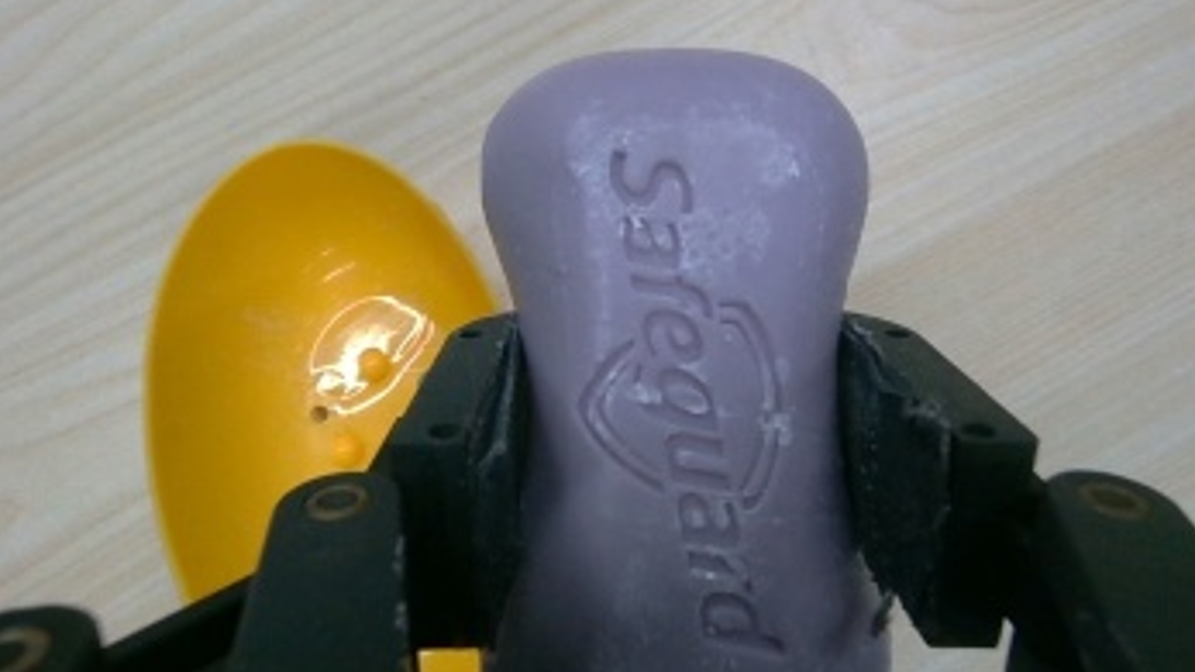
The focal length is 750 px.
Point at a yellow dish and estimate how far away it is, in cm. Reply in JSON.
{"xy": [291, 370], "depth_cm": 17.9}
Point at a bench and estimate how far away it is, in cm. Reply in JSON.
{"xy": [1093, 112], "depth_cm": 21.5}
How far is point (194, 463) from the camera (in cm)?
15.3
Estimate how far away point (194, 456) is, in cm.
15.3
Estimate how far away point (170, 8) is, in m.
0.215
